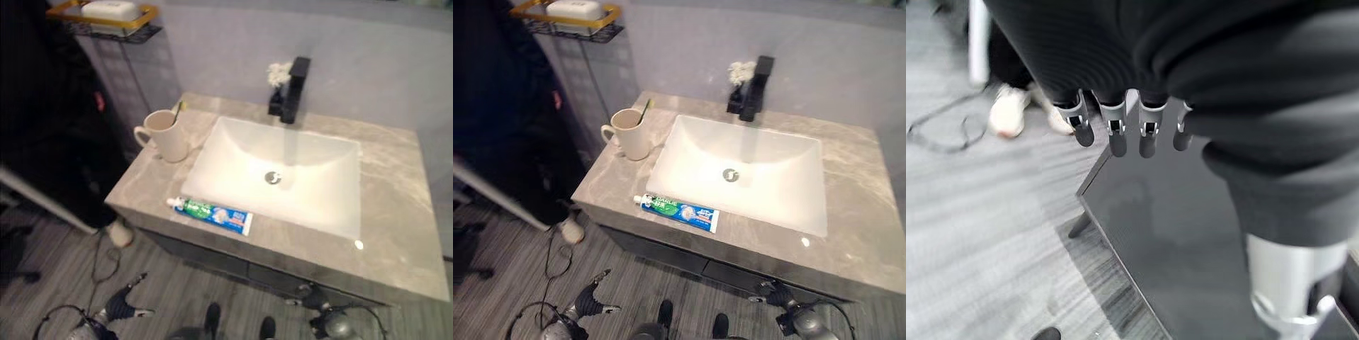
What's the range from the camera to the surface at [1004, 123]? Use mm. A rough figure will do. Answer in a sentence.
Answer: I'd say 744 mm.
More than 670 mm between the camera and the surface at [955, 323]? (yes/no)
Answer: No.
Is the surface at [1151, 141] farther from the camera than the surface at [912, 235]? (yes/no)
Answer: No.
